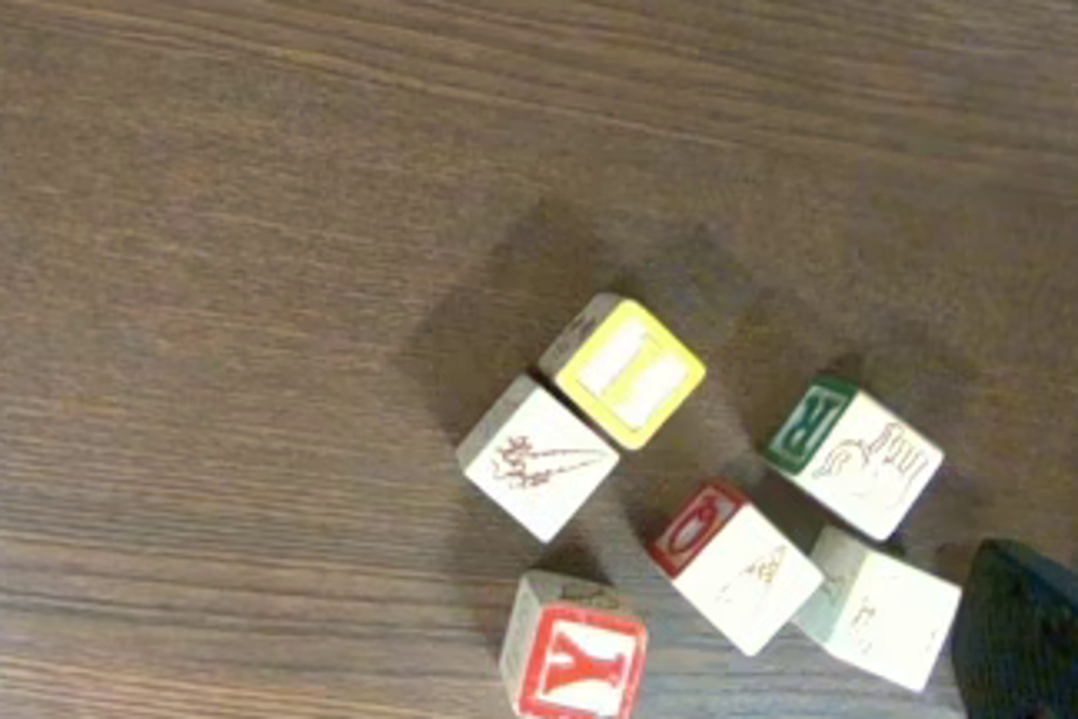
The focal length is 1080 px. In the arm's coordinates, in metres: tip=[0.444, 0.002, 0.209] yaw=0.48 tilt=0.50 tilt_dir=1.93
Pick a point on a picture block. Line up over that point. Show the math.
Picture block: at (577, 634)
Where the gripper would land: (382, 372)
Gap right in the image ≈ 0.051 m
Gap up in the image ≈ -0.066 m
Image right, in the arm's axes = (cos(yaw), sin(yaw)) = (cos(0.48), sin(0.48)) = (0.887, 0.462)
Image up, in the arm's axes = (-sin(yaw), cos(yaw)) = (-0.462, 0.887)
Move = gap right · image right + gap up · image up = 0.051 · (0.887, 0.462) + (-0.066) · (-0.462, 0.887) = (0.076, -0.035) m
Goal = tip + move = (0.444, 0.002) + (0.076, -0.035) = (0.520, -0.033) m
Distance to move = √(0.076² + (-0.035)²) = 0.084 m
Already lined up (within 0.02 m)? 0.084 ≥ 0.02, so no
